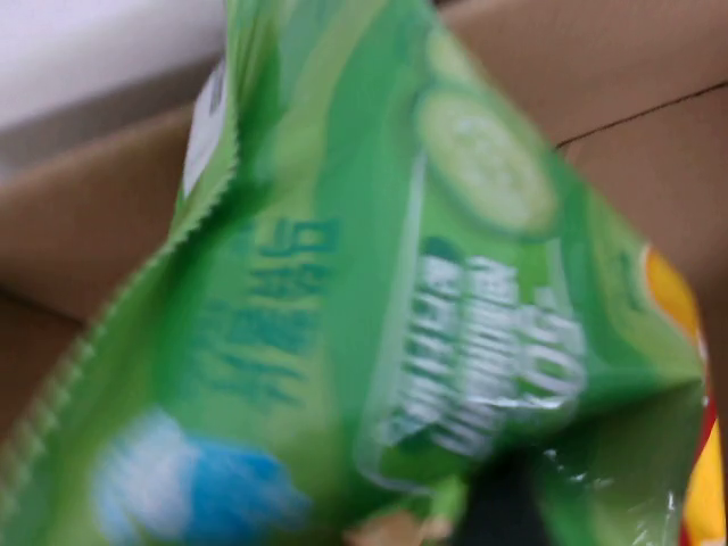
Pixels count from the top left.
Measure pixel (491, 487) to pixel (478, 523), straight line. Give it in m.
0.008 m.
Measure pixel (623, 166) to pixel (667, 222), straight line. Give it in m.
0.032 m.
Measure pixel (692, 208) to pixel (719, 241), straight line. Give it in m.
0.020 m.
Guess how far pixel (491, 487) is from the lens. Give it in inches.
3.3 in.
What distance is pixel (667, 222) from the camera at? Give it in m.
0.300 m.
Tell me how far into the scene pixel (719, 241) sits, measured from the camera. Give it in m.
0.303 m.
